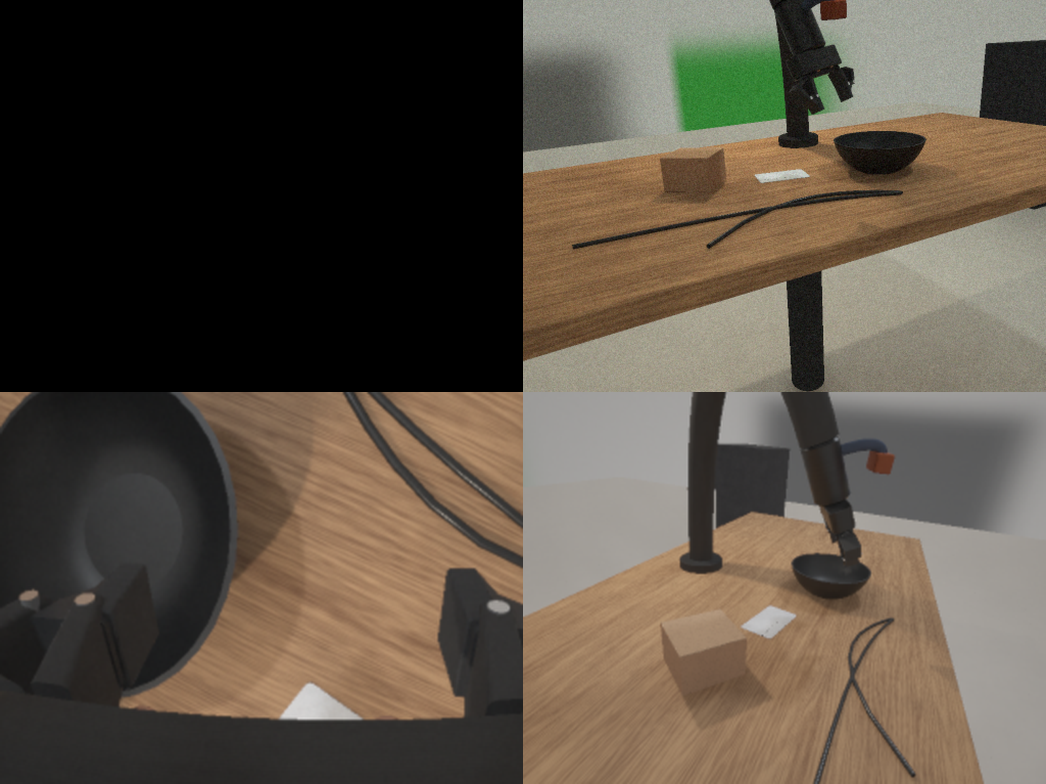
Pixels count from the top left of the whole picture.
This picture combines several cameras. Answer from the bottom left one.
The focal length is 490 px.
camera-to-bowl near (109, 505) distance = 259 millimetres
camera-to-point (247, 649) distance = 252 millimetres
camera-to-point (190, 570) distance = 249 millimetres
camera-to-point (376, 461) distance = 225 millimetres
camera-to-point (178, 557) distance = 251 millimetres
camera-to-point (380, 421) distance = 222 millimetres
